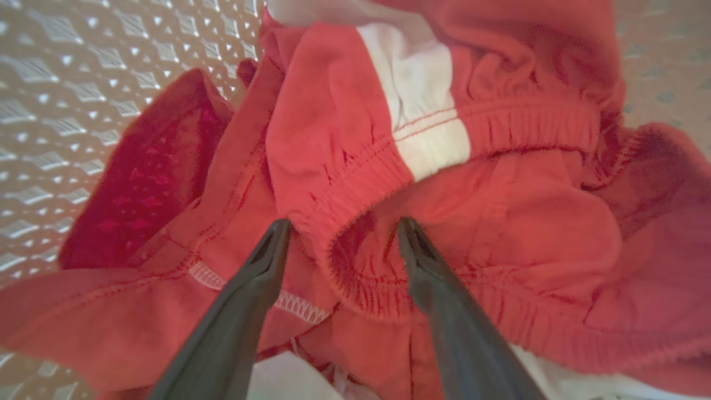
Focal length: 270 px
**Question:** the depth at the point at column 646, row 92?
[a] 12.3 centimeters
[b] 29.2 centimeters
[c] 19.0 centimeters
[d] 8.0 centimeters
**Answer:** c

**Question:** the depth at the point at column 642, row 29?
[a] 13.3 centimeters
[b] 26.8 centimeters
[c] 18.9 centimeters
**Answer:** c

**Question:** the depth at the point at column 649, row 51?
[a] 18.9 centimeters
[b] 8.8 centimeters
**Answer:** a

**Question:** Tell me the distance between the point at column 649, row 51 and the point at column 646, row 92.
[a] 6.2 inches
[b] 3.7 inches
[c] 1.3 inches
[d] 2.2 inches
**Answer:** c

